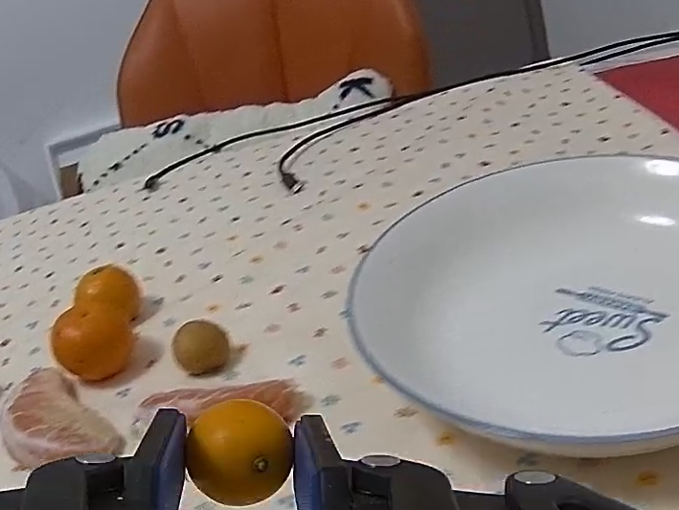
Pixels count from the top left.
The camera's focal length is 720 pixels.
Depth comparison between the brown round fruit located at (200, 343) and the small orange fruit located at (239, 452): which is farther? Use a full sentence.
Out of the brown round fruit located at (200, 343) and the small orange fruit located at (239, 452), the one further from the camera is the brown round fruit.

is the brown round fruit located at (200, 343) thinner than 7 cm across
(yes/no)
Yes

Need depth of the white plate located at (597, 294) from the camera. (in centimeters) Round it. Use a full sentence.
The distance from the camera to the white plate located at (597, 294) is 30 cm.

